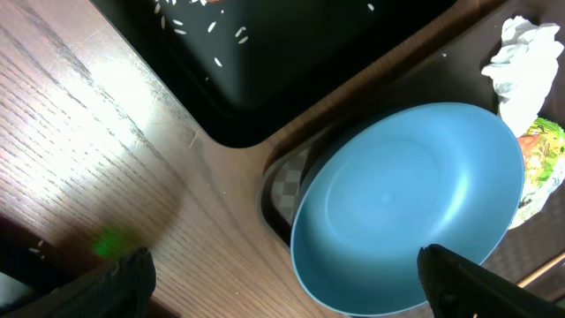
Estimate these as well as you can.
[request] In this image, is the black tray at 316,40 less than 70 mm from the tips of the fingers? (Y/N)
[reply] N
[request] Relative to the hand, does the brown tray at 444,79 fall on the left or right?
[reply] Right, that's it.
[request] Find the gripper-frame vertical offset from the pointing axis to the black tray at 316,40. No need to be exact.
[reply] It's 0.06 m up in the gripper's frame.
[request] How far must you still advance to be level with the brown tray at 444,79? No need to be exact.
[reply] About 0.17 m along the axis.
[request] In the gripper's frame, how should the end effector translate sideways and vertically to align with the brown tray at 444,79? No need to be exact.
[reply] It's 0.13 m right and 0.03 m up in the gripper's frame.
